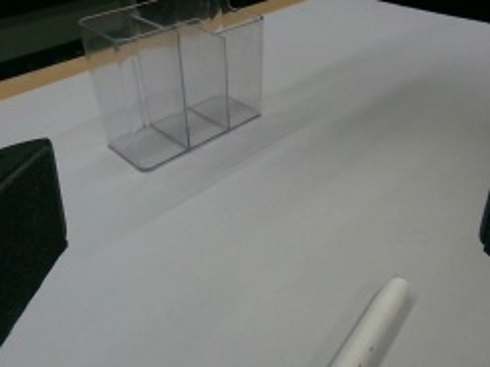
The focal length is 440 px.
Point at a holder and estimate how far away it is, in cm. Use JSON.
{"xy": [172, 49], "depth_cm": 29.7}
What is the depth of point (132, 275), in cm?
25.2
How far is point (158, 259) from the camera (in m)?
0.261
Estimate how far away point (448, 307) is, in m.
0.224
